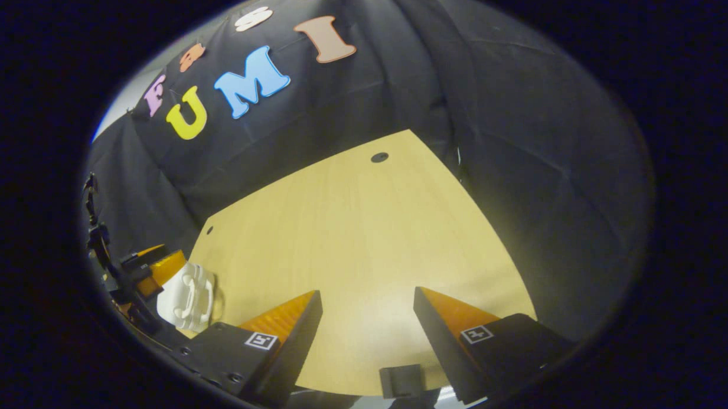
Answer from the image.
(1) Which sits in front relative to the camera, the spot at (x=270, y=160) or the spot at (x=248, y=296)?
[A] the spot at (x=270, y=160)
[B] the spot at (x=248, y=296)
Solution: B
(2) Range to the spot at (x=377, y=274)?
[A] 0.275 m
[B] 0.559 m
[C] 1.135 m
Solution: A
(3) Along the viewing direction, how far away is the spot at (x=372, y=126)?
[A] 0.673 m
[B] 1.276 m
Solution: A
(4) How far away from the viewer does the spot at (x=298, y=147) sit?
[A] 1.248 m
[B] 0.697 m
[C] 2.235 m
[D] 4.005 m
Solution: B
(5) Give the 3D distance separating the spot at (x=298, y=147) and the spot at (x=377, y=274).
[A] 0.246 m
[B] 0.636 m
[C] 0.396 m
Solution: B
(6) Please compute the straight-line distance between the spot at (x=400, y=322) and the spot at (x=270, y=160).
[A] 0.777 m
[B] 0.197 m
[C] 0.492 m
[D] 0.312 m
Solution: A
